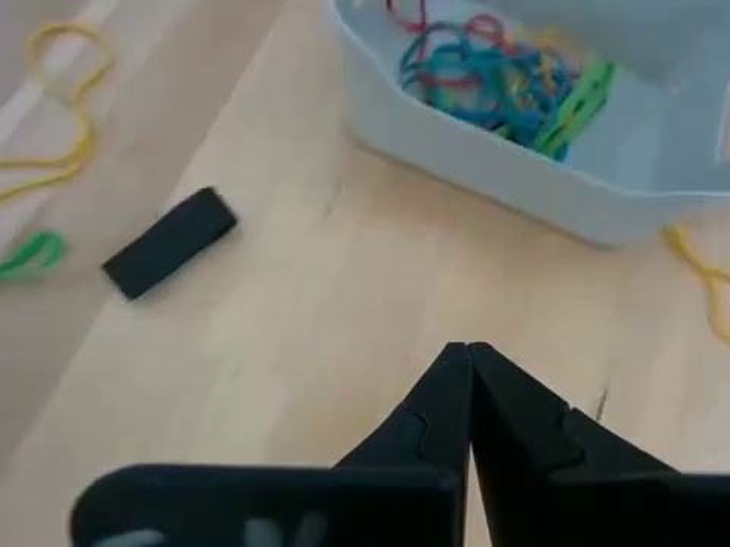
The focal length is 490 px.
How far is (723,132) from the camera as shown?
0.740 feet

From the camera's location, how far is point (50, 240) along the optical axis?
0.771 feet

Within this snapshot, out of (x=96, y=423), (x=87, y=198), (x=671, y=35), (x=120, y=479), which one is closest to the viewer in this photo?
(x=120, y=479)

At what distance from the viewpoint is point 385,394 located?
226mm

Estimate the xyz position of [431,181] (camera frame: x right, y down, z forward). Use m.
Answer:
(0.036, -0.049, 0.264)

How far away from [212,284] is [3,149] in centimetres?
12.1

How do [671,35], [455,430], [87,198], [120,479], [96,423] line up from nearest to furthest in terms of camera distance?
1. [120,479]
2. [455,430]
3. [96,423]
4. [87,198]
5. [671,35]

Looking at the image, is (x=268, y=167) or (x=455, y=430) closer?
(x=455, y=430)

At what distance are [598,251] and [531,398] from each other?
21.3 centimetres

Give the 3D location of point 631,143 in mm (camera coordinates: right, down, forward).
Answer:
(158, -77, 279)

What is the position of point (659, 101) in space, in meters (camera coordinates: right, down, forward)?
(0.182, -0.107, 0.289)

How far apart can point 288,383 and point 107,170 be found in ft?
0.450

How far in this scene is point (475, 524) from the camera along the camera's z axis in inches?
8.23

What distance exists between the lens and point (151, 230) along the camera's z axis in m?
0.228

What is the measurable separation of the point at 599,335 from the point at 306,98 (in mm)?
201

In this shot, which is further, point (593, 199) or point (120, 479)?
point (593, 199)

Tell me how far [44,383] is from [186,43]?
0.187 meters

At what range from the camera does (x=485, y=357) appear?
0.093 metres

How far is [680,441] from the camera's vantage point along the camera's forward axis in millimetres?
228

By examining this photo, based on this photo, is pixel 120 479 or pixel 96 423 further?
pixel 96 423

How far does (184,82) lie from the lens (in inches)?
10.64

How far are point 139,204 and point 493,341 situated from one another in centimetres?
18.4

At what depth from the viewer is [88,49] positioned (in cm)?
27.1
